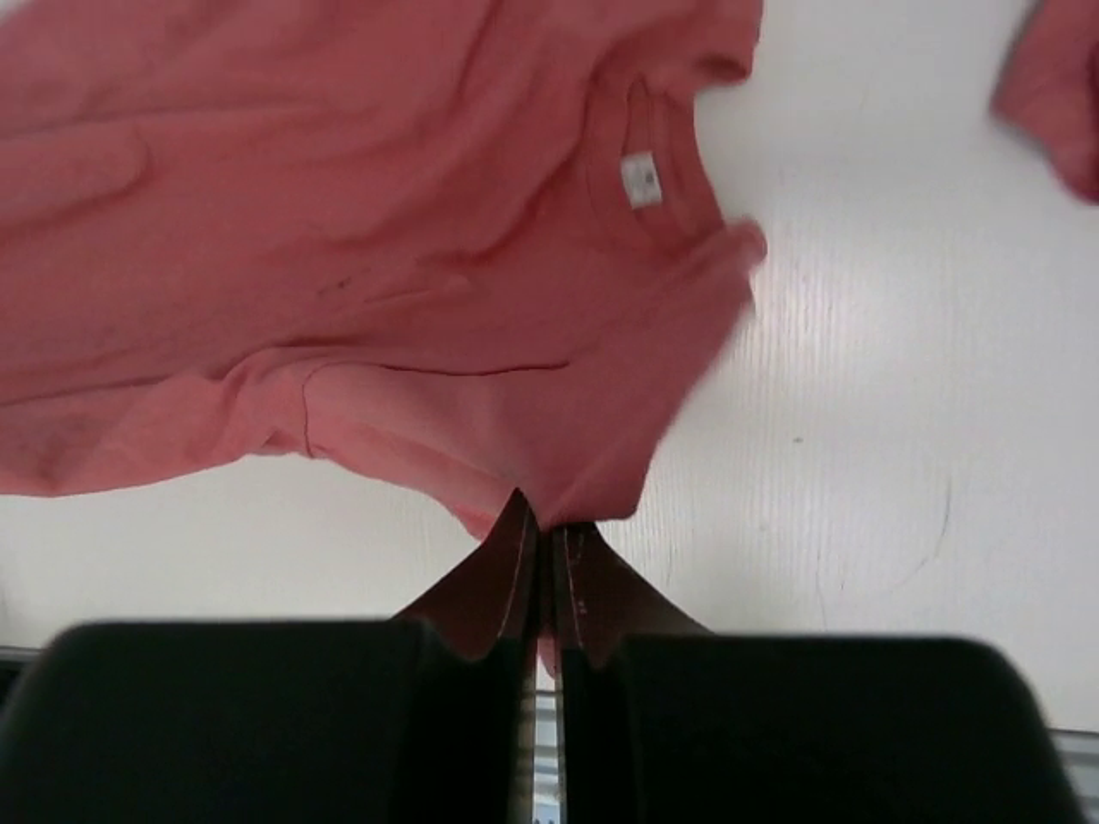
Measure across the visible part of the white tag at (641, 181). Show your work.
Actual span ~ 2.8 cm
Edge pixels: (634, 155), (648, 205)
Span in pixels = sqrt((648 - 634)**2 + (205 - 155)**2) = 52 px
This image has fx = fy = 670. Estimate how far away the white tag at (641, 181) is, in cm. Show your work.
Depth = focal length * actual span / span in pixels = 670 * 2.8 / 52 = 36.1 cm
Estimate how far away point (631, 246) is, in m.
0.38
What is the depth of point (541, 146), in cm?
36.8
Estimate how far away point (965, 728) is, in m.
0.03
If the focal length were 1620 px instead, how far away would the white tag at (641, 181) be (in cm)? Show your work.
Depth = focal length * actual span / span in pixels = 1620 * 2.8 / 52 = 87.2 cm
